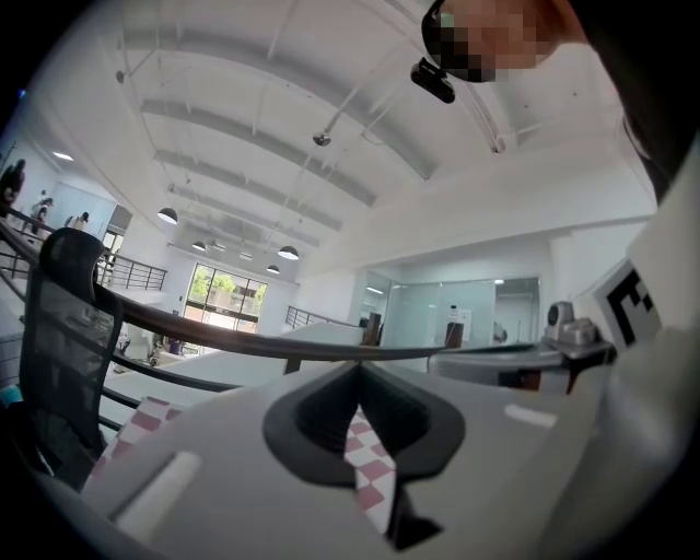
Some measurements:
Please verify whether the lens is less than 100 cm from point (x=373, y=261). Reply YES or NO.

NO.

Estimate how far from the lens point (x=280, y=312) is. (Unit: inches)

214.1 in from the camera.

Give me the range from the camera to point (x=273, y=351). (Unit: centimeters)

Looks like 56.3 cm.

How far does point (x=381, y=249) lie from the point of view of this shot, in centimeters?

Roughly 306.4 cm.

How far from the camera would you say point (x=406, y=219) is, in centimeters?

270.7 cm or so.

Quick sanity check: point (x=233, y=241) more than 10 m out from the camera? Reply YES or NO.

NO.

